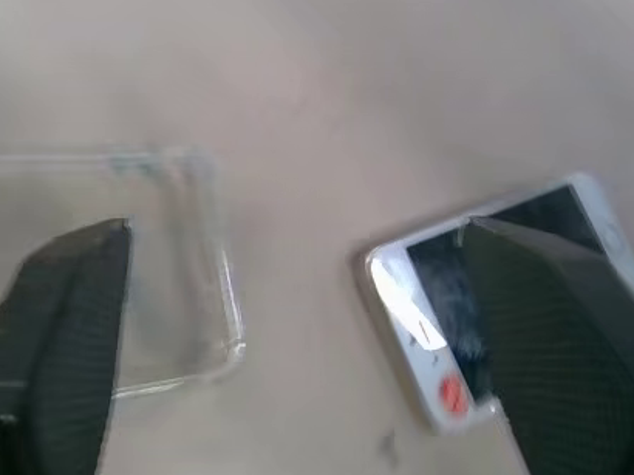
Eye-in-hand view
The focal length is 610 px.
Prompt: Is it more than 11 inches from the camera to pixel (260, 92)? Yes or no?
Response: No.

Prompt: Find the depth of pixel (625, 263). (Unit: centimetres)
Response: ~24.1 centimetres.

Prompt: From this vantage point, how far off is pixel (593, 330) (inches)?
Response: ~2.8 inches.

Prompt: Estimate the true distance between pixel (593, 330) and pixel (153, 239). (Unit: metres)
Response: ~0.112 metres.

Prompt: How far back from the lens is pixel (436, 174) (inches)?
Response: ~8.3 inches.

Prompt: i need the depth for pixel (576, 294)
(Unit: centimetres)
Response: ~7.5 centimetres.

